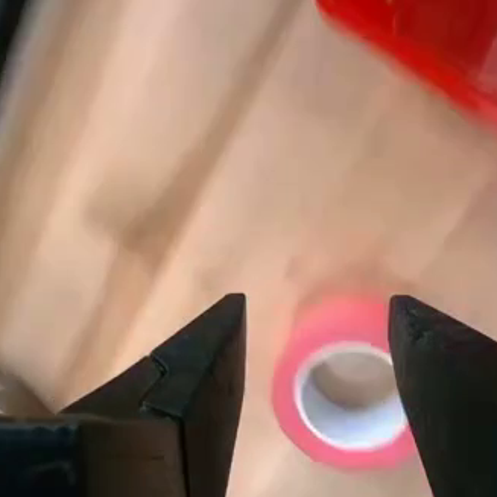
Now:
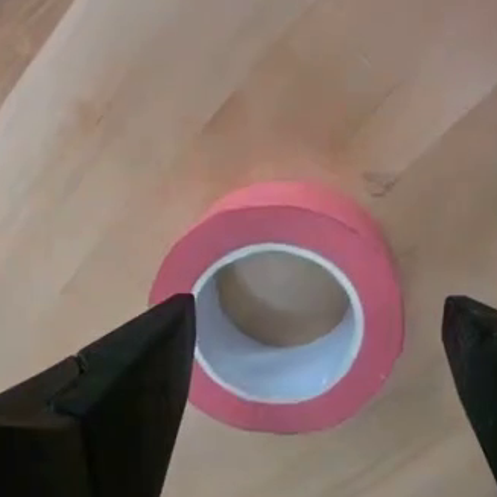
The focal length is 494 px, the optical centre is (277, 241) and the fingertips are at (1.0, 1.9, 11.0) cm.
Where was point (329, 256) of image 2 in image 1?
[378, 344]
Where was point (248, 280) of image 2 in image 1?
[334, 369]
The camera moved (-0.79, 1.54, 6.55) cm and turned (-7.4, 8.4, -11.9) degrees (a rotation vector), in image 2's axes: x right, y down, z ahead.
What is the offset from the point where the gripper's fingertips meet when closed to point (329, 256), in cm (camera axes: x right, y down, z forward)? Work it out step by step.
Same point in image 1: (378, 344)
Lens distortion: small
Corrected for the turn = (378, 344) rotated by (7.4, -8.4, 11.9) degrees = (287, 289)
Parallax in x = 287 - 329 = -42 px
Pixels from centre = 287 - 277 = 10 px
Depth = (focal length * move right - pixels from centre * move ahead) / parallax = (494 * (-0.79) - 10 * 6.55) / (-42) = (-390.26 - 65.5) / (-42) = -455.76 / (-42) = 10.9 cm
Right of the camera = (x - centre x) * depth / focal length = (329 - 277) * 10.9 / 494 = 1.1 cm
Down from the camera = (y - centre y) * depth / focal length = (256 - 241) * 10.9 / 494 = 0.3 cm
From the fingertips = (right, down, depth) - fingertips = (1.1, 0.3, 10.9) - (1.0, 1.9, 11.0) = (0.1, -1.6, -0.1) cm
Between the fingers? maybe
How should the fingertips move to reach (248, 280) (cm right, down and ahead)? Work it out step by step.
Same point in image 1: (334, 369)
Lens distortion: small
Corrected for the turn = (334, 369) rotated by (7.4, -8.4, 11.9) degrees = (241, 304)
Parallax in y = 304 - 280 = 24 px
Pixels from centre = 304 - 241 = 63 px
Depth = (focal length * move down - pixels from centre * move ahead) / parallax = (494 * 1.54 - 63 * 6.55) / 24 = (760.76 - 412.65) / 24 = 348.11 / 24 = 14.5 cm
Right of the camera = (x - centre x) * depth / focal length = (248 - 277) * 14.5 / 494 = -0.9 cm
Down from the camera = (y - centre y) * depth / focal length = (280 - 241) * 14.5 / 494 = 1.1 cm
From the fingertips = (right, down, depth) - fingertips = (-0.9, 1.1, 14.5) - (1.0, 1.9, 11.0) = (-1.9, -0.8, 3.5) cm
Between the fingers? no
